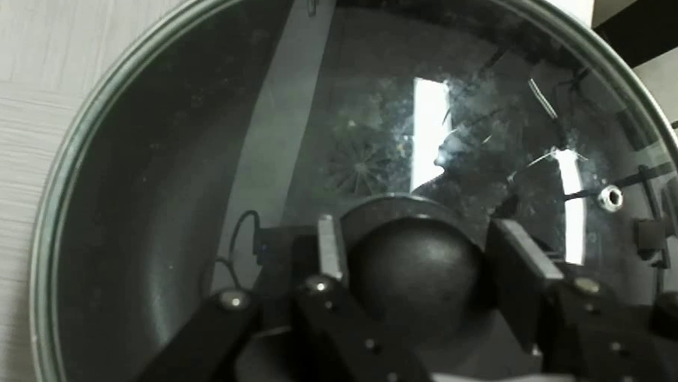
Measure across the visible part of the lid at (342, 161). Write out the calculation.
Real size ≈ 21.7 cm
Edges: (37, 234), (644, 89)
Size in the image = √((644 − 37)² + (234 − 89)²) = 624 px
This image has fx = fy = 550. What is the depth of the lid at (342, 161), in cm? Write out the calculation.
Depth = focal length × real size ÷ size in the image = 550 × 21.7 ÷ 624 = 19.1 cm
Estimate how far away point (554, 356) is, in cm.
12.1
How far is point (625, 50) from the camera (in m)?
0.808
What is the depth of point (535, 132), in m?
0.204
